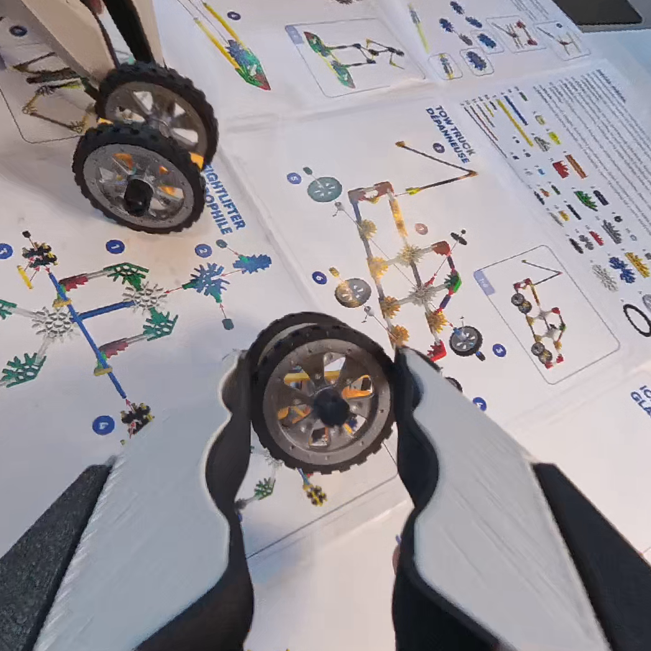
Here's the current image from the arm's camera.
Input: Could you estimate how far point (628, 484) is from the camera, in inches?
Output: Seen from the camera, point (628, 484) lies at a depth of 8.1 inches.
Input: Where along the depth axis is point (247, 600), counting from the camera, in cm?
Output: The estimated depth of point (247, 600) from the camera is 7.1 centimeters.
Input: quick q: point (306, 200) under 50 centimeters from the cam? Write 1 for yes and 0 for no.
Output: 1
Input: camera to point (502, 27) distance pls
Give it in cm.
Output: The camera is separated from point (502, 27) by 36.4 centimeters.
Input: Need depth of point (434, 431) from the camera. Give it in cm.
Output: Point (434, 431) is at a depth of 9.8 centimeters.
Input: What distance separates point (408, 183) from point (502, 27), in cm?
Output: From point (408, 183) to point (502, 27) it is 17.1 centimeters.
